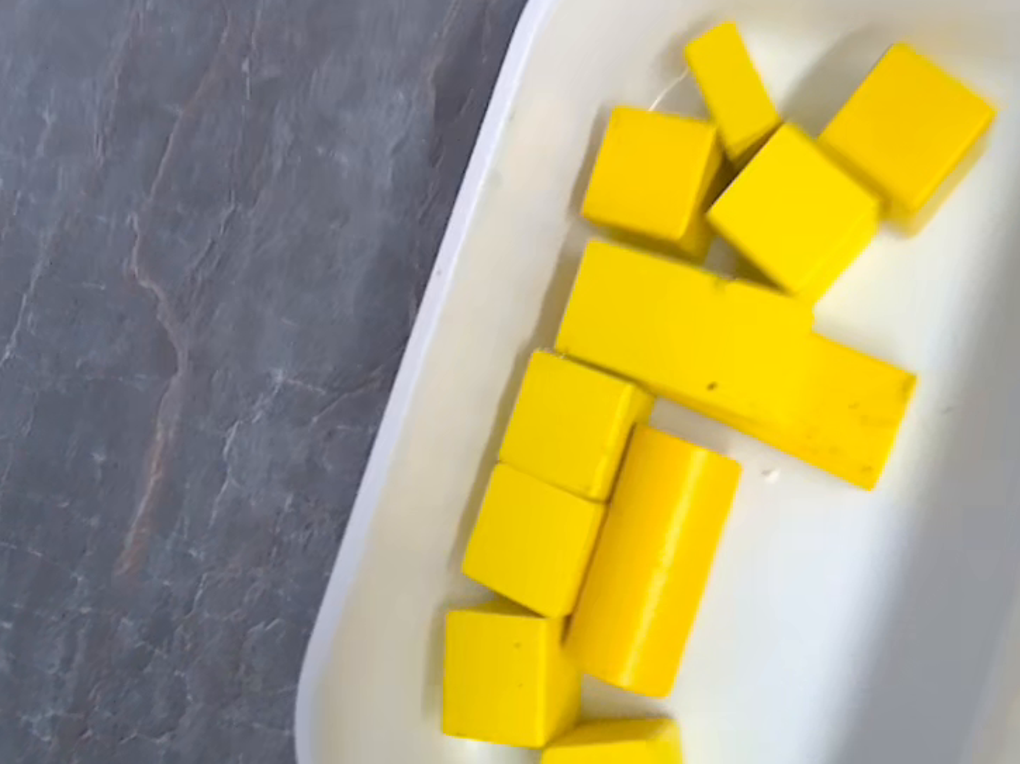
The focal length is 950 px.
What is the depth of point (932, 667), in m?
0.242
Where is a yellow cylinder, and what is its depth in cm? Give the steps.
Position in the image: (674, 490)
Opposite edges: (597, 544), (707, 580)
Apparent size = sqrt((707 - 597)^2 + (580 - 544)^2) = 116 px
Actual size: about 2.9 cm
Depth = focal length * actual size / apparent size = 950 * 2.9 / 116 = 23.8 cm
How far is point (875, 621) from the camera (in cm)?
24.7
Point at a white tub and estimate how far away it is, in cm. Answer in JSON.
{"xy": [937, 625], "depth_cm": 24.3}
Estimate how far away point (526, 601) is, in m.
0.248
